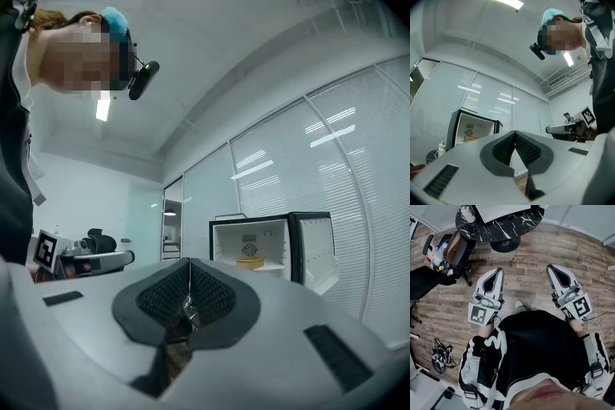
Q1. Work out how far the low yellow container located at (250, 262) is from the camera's viewpoint. I need it in metres.
A1. 0.59

Q2. Pick the farther one: pixel (235, 154) or the fridge located at (270, 244).
A2. pixel (235, 154)

Q3. dist pixel (81, 203) to pixel (142, 165)? I need it in metres.
A3. 1.60

Q4. Give me the depth of pixel (192, 163). I need it in metres.
A4. 2.09

Q5. What's the length of the vector from the low yellow container located at (250, 262) to the fridge located at (270, 244)? I need it in metres.
A5. 0.23

Q6. camera to pixel (142, 165) distance pls
I need it in metres.
A6. 2.63

